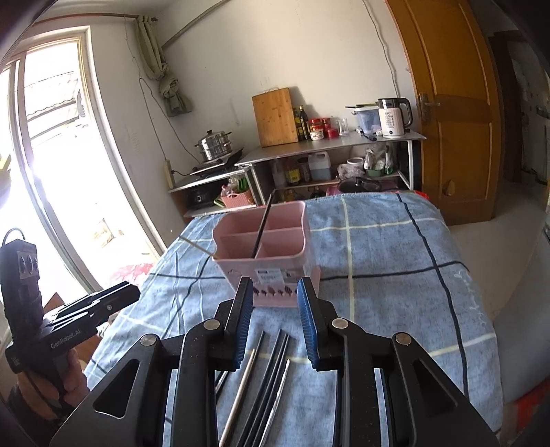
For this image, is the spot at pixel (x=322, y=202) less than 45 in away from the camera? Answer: Yes.
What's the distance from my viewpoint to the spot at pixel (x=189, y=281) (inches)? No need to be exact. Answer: Around 18 in.
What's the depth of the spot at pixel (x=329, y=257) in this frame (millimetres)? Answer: About 405 mm from the camera.
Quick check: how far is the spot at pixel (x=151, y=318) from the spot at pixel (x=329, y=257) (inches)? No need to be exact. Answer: Around 16 in, point to point.
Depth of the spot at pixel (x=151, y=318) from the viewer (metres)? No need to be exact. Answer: Close to 0.38 m.
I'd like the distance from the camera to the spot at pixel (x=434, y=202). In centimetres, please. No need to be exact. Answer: Maybe 119 cm.
